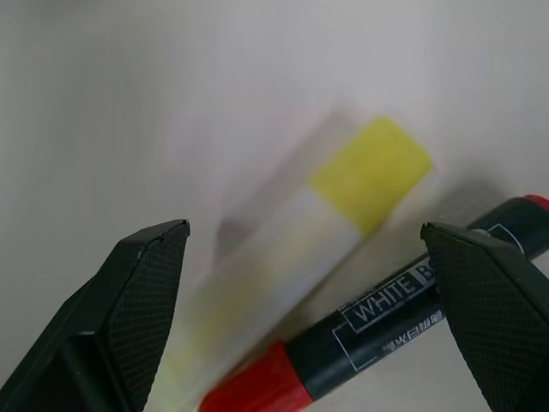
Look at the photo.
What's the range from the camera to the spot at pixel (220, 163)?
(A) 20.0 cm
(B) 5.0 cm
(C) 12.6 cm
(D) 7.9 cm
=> (C)
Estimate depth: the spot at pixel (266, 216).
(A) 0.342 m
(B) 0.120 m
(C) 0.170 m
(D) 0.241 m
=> (B)
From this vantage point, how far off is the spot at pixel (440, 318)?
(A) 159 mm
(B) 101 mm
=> (B)
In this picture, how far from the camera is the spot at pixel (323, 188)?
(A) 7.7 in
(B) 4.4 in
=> (B)
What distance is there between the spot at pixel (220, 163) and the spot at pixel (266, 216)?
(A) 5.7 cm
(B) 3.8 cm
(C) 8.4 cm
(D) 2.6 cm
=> (D)
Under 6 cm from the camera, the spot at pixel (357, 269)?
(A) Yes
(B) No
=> (B)
